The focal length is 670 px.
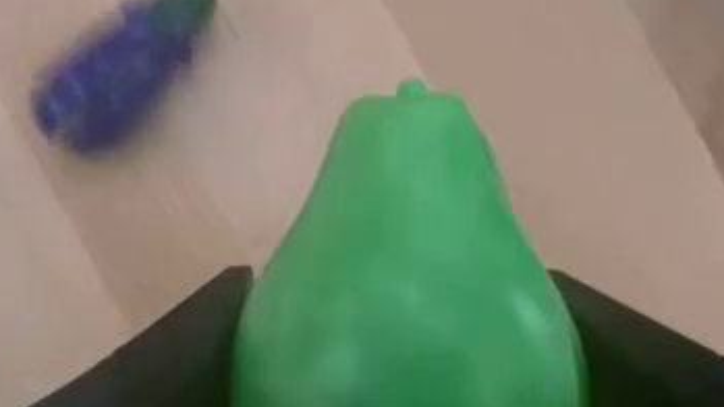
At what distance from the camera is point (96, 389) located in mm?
64

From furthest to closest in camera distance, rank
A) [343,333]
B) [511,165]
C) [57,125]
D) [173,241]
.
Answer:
[511,165] → [173,241] → [57,125] → [343,333]

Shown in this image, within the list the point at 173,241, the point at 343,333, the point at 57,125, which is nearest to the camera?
the point at 343,333

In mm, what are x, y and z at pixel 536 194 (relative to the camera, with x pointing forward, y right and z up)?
(277, 71, 4)

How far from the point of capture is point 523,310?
7.9cm

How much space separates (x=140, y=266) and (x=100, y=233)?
19 mm

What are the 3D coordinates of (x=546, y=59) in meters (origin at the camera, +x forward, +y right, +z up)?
(0.285, 0.078, 0.061)

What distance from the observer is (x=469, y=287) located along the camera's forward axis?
7.9 centimetres

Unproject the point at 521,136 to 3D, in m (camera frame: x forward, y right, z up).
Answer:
(0.279, 0.066, 0.028)

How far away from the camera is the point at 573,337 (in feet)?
0.279

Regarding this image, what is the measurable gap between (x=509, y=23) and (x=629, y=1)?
0.188ft

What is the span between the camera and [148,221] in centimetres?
25.1

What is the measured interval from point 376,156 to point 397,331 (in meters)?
0.024

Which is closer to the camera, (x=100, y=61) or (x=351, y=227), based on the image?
(x=351, y=227)

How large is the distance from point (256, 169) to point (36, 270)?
0.290 ft

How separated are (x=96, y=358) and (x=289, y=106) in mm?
118

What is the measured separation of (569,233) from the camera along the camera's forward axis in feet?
0.910

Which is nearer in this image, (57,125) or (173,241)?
(57,125)

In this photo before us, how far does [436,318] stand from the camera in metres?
0.077

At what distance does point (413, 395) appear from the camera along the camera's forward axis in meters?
0.075

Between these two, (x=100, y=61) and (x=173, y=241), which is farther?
(x=173, y=241)

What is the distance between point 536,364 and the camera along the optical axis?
7.8 cm
